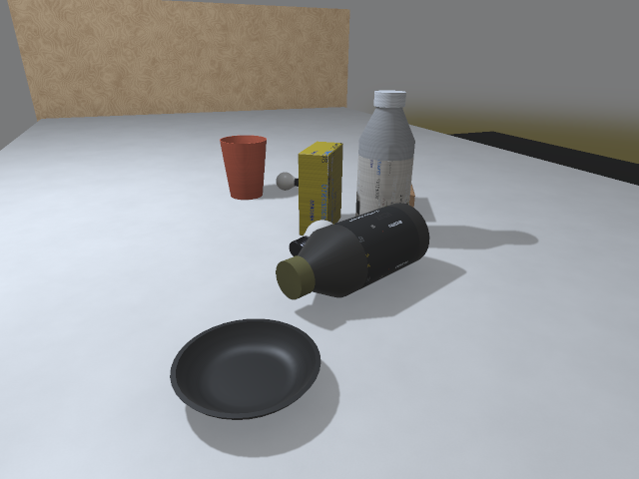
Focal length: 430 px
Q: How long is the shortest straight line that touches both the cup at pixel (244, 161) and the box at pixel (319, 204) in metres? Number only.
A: 0.094
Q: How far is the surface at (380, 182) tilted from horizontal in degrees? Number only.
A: 90
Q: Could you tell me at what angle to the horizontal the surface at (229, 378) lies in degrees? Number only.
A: 0
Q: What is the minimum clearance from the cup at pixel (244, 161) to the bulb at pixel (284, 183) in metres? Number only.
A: 0.021
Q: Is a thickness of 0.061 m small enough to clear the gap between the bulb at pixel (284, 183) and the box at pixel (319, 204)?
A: Yes
